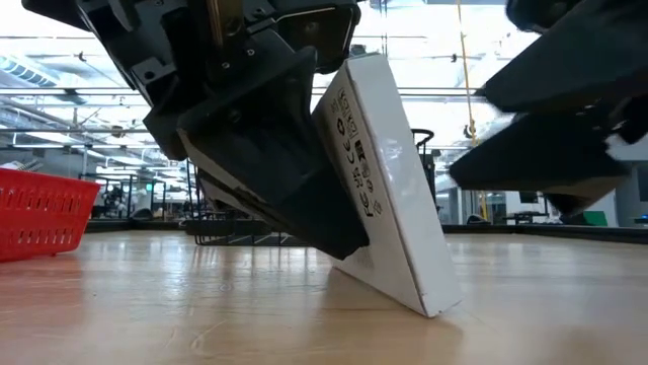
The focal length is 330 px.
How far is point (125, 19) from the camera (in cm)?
7.5
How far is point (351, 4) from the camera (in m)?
0.153
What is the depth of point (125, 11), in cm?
7.4
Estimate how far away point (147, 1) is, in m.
0.093
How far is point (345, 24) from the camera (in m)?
0.168
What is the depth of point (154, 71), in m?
0.122
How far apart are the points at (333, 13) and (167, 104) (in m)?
0.087
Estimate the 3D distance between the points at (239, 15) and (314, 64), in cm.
6.0
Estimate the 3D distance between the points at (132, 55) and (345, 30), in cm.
10.0
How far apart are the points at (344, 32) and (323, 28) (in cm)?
1.4
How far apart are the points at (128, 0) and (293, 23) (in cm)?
8.0
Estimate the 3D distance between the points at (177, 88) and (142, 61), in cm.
1.8
